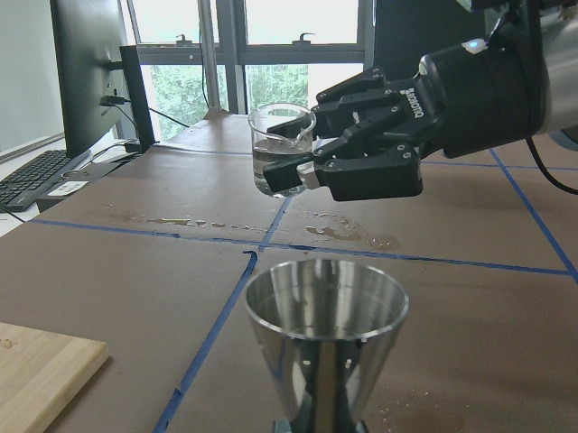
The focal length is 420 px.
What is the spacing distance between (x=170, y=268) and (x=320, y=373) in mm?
393

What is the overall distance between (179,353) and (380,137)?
0.286 meters

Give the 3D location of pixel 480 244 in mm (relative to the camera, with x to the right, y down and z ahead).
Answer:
(267, 35, 585)

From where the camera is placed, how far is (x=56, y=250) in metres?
0.594

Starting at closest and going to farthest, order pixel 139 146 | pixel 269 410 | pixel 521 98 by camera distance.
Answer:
pixel 521 98, pixel 269 410, pixel 139 146

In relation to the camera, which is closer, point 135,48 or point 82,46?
point 82,46

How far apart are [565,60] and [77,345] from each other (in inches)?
17.48

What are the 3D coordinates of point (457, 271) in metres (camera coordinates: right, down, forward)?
(0.210, 0.066, 0.524)

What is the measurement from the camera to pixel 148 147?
3.668 feet

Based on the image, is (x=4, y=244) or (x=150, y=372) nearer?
(x=150, y=372)

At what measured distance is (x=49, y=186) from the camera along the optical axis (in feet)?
3.425

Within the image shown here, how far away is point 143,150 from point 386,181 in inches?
38.86

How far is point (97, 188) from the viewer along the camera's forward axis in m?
0.798

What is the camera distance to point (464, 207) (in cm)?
69.1

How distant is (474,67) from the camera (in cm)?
25.0

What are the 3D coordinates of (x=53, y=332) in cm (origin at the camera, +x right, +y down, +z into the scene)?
(-23.2, 11.2, 41.2)

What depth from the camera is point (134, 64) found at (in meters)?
1.032

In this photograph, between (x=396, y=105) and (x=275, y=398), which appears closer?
(x=396, y=105)

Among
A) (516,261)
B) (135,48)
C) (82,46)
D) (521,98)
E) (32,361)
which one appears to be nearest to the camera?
(521,98)

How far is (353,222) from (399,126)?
1.311 ft

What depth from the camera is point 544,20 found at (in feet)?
0.799

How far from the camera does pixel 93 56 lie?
0.932 meters

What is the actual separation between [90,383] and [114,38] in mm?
978
